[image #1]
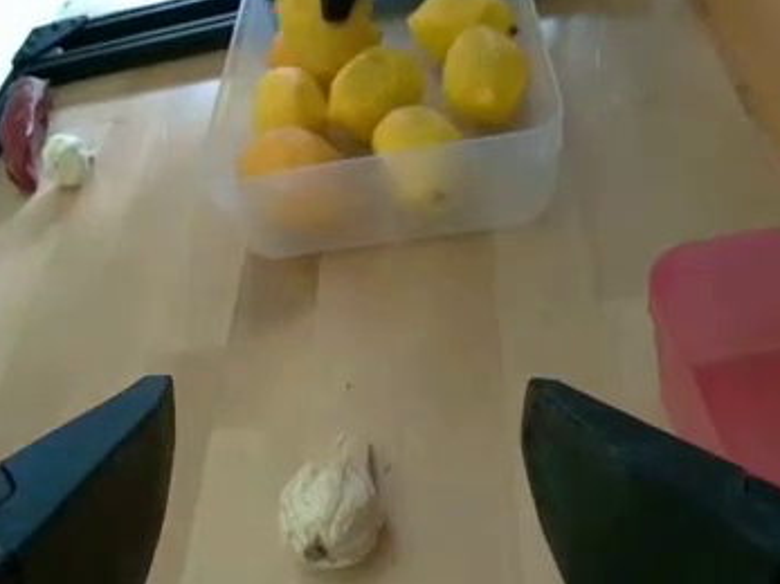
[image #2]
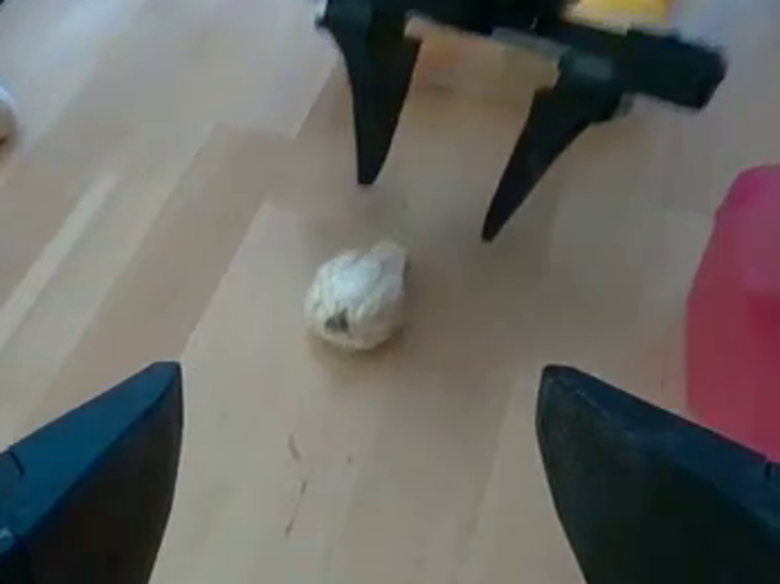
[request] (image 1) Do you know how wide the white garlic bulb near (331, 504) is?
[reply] Edge to edge, the white garlic bulb near (331, 504) spans 0.040 metres.
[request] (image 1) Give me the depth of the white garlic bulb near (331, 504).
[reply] The white garlic bulb near (331, 504) is at a depth of 0.273 metres.
